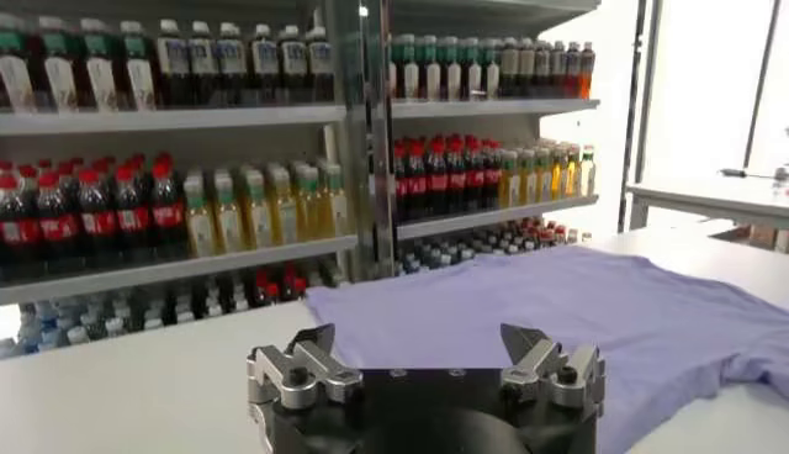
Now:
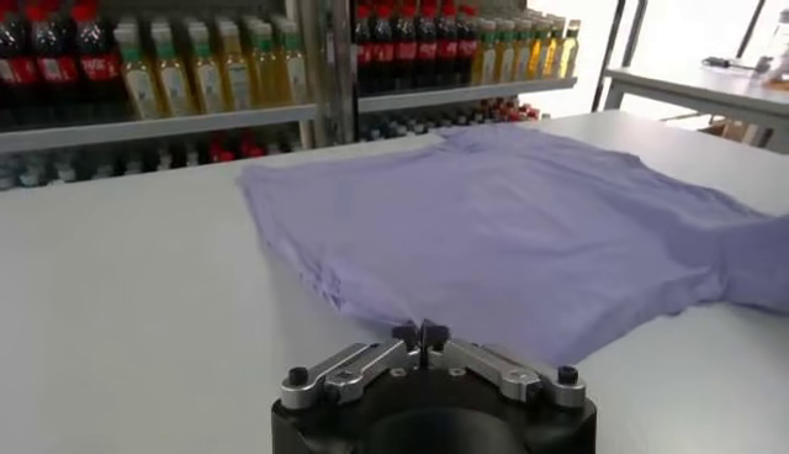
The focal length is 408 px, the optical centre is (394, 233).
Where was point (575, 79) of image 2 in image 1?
[596, 196]
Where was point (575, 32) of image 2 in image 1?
[590, 155]
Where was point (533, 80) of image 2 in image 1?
[556, 200]
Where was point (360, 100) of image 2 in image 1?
[398, 228]
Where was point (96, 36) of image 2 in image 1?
[169, 188]
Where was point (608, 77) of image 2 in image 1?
[629, 192]
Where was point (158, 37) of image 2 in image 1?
[220, 186]
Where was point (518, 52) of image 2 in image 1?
[540, 176]
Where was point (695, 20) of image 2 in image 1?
[696, 135]
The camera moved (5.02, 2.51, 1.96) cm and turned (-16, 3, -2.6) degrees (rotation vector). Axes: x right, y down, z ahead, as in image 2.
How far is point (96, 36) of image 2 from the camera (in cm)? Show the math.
Match in image 1: (169, 188)
Lens distortion: small
Corrected for the turn = (169, 188) rotated by (16, -3, 2.6) degrees = (126, 50)
Disparity in x = 126 − 96 = 30 px
Pixels from centre = 126 − 394 = -268 px
Depth = (focal length × move right − pixels from centre × move ahead) / disparity = (408 × 5.02 − (-268) × 1.96) / 30 = (2048.16 − (-525.28)) / 30 = 2573.44 / 30 = 85.8 cm
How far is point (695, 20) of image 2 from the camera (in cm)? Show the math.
Match in image 1: (696, 135)
Lens distortion: small
Corrected for the turn = (696, 135) rotated by (16, -3, 2.6) degrees = (701, 24)
Disparity in x = 701 − 695 = 6 px, too small to triangulate
Estimated depth ≈ 251.1 cm
